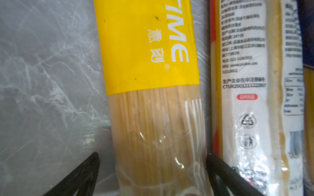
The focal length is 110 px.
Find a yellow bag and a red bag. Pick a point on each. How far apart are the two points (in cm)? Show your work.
Yellow bag: pixel (145, 50), depth ≈ 7.5 cm
Red bag: pixel (244, 85), depth ≈ 8.7 cm
Offset across the image ≈ 8.0 cm
Depth offset = 8.7 − 7.5 = 1.2 cm
Straight-line distance = √(offset across the image² + depth offset²) = √(8.0² + 1.2²) = 8.1 cm
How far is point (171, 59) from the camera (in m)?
0.075
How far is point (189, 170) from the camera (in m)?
0.074
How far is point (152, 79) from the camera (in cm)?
7.4
